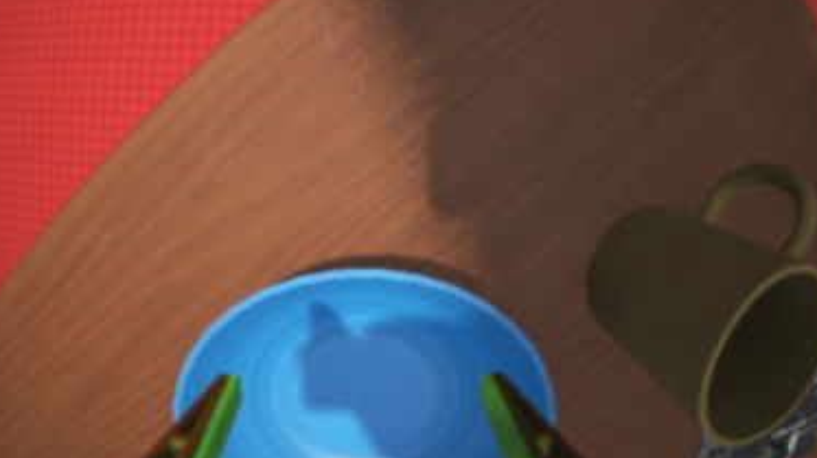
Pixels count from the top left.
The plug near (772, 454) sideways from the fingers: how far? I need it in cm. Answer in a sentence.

The left/right gap between the gripper fingers and the plug near (772, 454) measures 29.4 cm right.

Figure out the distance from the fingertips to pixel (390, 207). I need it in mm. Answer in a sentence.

The gap between the jaw tips and pixel (390, 207) is about 122 mm.

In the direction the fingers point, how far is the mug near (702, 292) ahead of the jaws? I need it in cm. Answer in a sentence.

Measured along the approach axis, the fingertips are short of the mug near (702, 292) by 3.2 cm.

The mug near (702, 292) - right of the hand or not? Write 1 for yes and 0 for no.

1

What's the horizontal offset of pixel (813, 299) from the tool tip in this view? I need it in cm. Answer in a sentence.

The arm's lateral step to align the jaws with pixel (813, 299) is 17.8 cm right.

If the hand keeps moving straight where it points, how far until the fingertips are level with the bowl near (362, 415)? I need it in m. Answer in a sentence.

Counting only the direction the gripper points, the bowl near (362, 415) is ahead of the jaw tips by 0.116 m.

